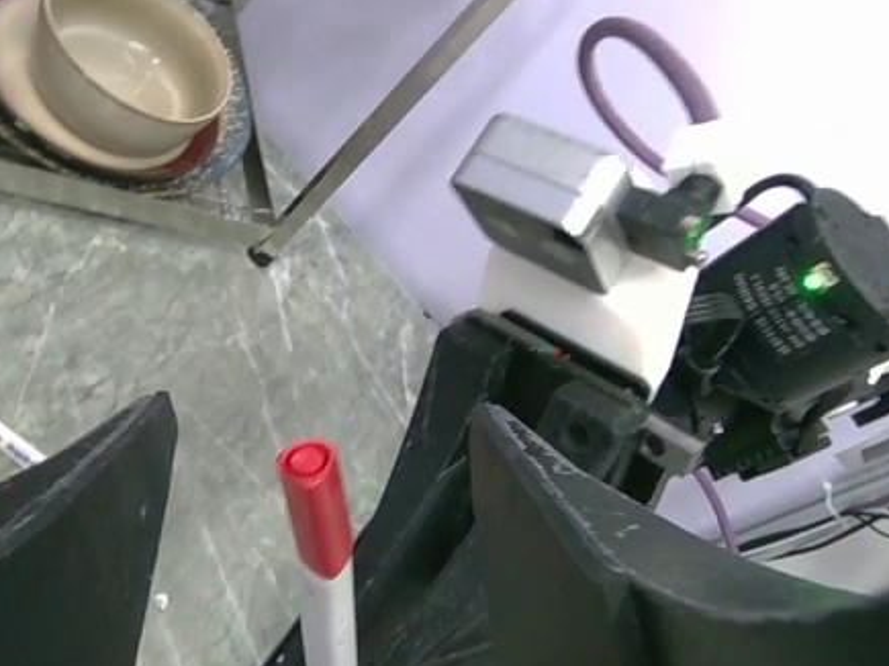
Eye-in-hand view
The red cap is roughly 0.5 in across.
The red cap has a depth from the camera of 6.2 in.
